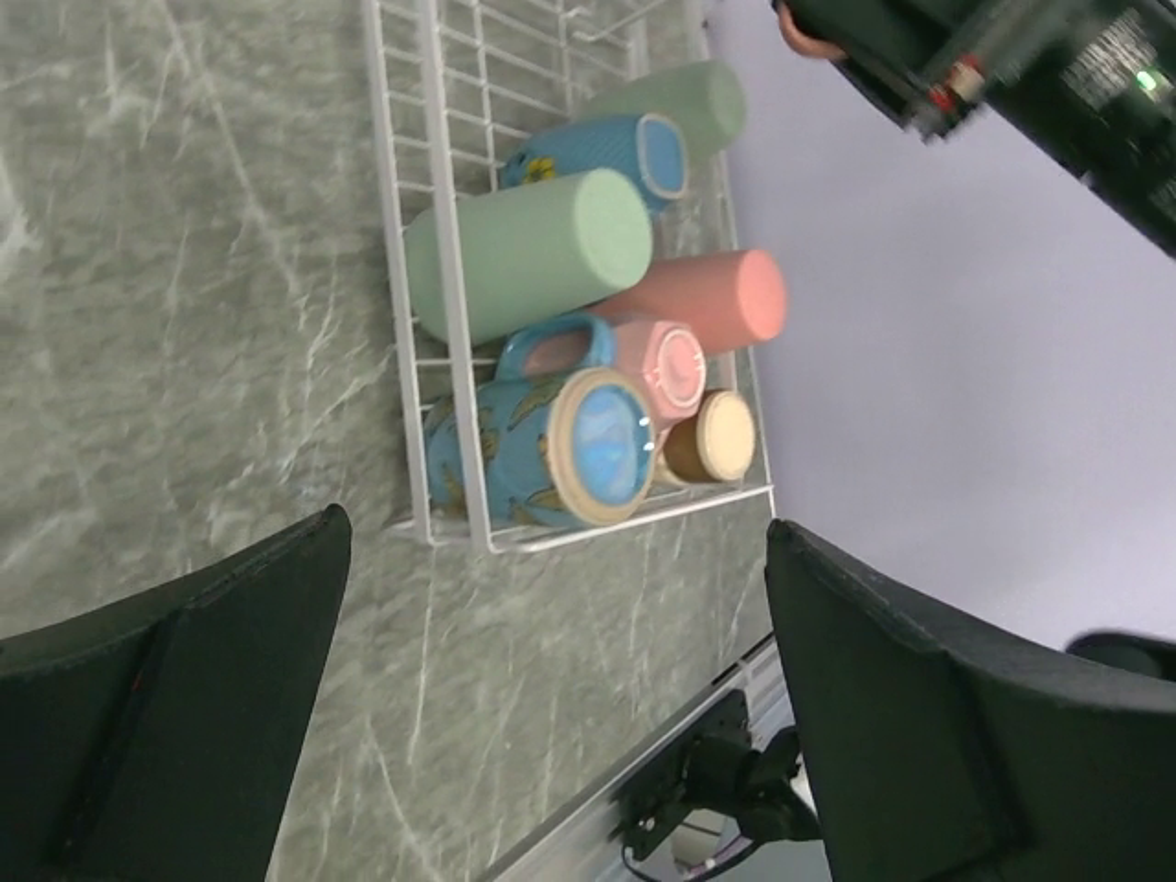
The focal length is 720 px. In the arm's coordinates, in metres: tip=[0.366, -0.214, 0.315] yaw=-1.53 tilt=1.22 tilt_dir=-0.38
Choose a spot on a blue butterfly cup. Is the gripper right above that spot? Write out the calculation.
Blue butterfly cup: pixel (644, 147)
Going straight down, the gripper lands at: (124, 537)
Gap right in the image ≈ 0.203 m
Gap up in the image ≈ 0.231 m
Image right, in the arm's axes = (cos(yaw), sin(yaw)) = (cos(-1.53), sin(-1.53)) = (0.041, -0.999)
Image up, in the arm's axes = (-sin(yaw), cos(yaw)) = (0.999, 0.041)
Move = gap right × image right + gap up × image up = 0.203 × (0.041, -0.999) + 0.231 × (0.999, 0.041) = (0.239, -0.193) m
New position = tip + move = (0.366, -0.214) + (0.239, -0.193) = (0.605, -0.407) m
Length of the move = √(0.239² + (-0.193)²) = 0.307 m
Lined up (within 0.02 m)? 0.307 ≥ 0.02, so no
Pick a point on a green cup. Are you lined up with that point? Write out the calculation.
Green cup: pixel (554, 247)
Going straight down, the gripper lands at: (124, 537)
Gap right in the image ≈ 0.128 m
Gap up in the image ≈ 0.143 m
Image right, in the arm's axes = (cos(yaw), sin(yaw)) = (cos(-1.53), sin(-1.53)) = (0.041, -0.999)
Image up, in the arm's axes = (-sin(yaw), cos(yaw)) = (0.999, 0.041)
Move = gap right × image right + gap up × image up = 0.128 × (0.041, -0.999) + 0.143 × (0.999, 0.041) = (0.148, -0.122) m
New position = tip + move = (0.366, -0.214) + (0.148, -0.122) = (0.514, -0.336) m
Length of the move = √(0.148² + (-0.122)²) = 0.192 m
Lined up (within 0.02 m)? 0.192 ≥ 0.02, so no
